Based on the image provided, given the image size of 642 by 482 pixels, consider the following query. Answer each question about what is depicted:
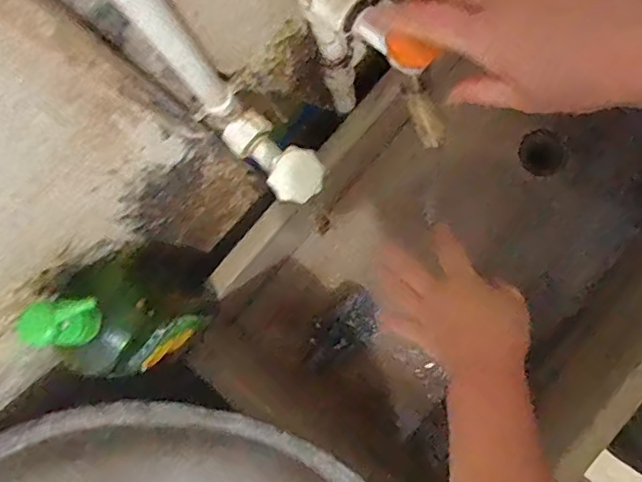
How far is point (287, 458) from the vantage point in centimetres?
55.2

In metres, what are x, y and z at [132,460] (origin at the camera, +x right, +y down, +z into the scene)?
(-0.173, 0.201, 0.535)

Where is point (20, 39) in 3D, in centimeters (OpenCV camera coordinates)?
(-14.4, -9.7, 27.4)

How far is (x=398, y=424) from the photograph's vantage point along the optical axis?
801 mm

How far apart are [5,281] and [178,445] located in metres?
0.219

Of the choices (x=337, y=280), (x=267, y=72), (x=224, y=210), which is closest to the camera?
(x=267, y=72)

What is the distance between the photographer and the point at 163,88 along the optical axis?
15.79 inches

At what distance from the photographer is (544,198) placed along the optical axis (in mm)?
876

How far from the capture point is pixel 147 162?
45.6cm

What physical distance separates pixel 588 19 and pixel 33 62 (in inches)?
11.43

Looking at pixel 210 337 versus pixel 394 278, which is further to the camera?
pixel 394 278

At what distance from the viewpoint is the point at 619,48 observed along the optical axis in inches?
11.48

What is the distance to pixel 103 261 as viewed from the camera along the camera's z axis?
52.1 centimetres

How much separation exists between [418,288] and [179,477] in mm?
472

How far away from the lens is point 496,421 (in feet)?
1.231

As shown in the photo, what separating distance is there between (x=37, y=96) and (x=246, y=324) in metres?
0.515

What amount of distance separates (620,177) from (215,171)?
59.8 centimetres

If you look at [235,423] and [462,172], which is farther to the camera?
[462,172]

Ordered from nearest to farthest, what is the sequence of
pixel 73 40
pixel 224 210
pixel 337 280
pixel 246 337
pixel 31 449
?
pixel 73 40, pixel 31 449, pixel 224 210, pixel 246 337, pixel 337 280

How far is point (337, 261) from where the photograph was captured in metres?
0.875

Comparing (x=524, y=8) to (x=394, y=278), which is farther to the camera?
(x=394, y=278)

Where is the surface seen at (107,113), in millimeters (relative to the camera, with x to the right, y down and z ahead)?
(-138, -83, 369)

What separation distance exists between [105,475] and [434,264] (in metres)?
0.549
